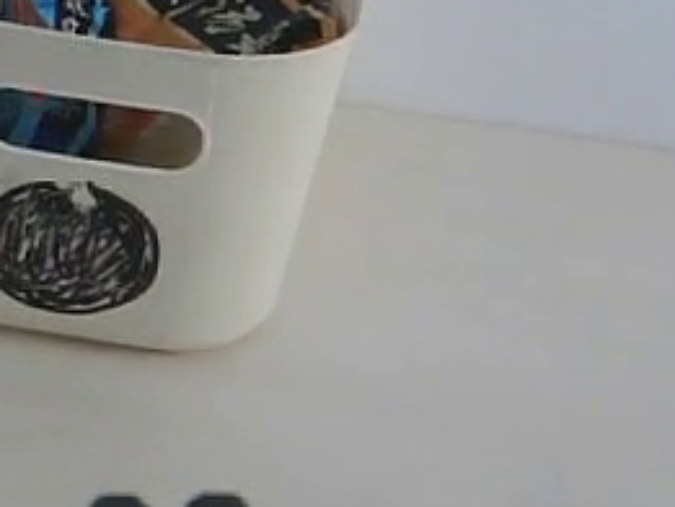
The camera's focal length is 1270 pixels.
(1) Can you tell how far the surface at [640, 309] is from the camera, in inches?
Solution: Approx. 23.3 inches
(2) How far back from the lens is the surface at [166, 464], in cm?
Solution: Approx. 45.8 centimetres
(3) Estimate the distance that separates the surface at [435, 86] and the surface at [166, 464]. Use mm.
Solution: Approx. 311 millimetres
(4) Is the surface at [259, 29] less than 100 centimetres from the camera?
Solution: Yep
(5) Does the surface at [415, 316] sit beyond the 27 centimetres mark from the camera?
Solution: Yep
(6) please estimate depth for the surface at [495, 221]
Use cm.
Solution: Approx. 63.0 centimetres
